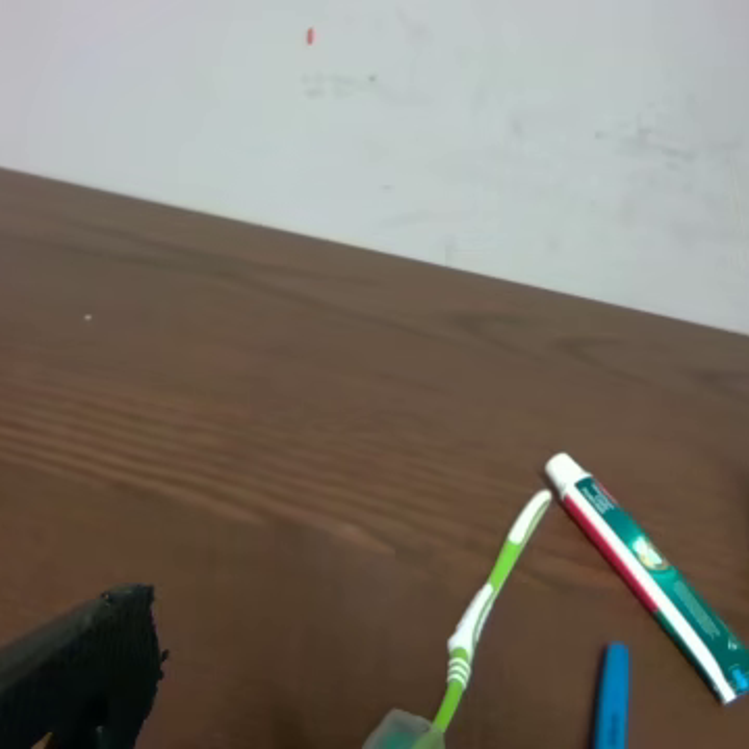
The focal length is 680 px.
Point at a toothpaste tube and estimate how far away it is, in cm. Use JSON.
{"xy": [695, 627], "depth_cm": 30.0}
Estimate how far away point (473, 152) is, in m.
0.572
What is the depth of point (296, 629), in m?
0.276
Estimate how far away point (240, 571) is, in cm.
29.6
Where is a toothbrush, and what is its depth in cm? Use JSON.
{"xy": [465, 641], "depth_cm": 27.7}
